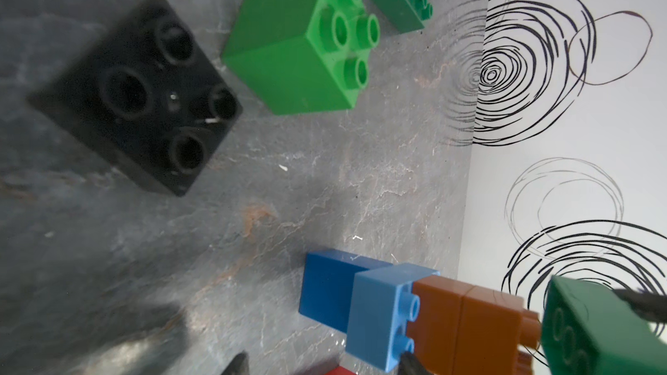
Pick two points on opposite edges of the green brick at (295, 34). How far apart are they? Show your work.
Real size ≈ 5.3 cm
Endpoints: (229, 40), (379, 28)
Size in the image = √((379 - 229)² + (40 - 28)²) = 150 px
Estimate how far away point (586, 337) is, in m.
0.09
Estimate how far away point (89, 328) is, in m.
0.07
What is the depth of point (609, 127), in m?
0.54
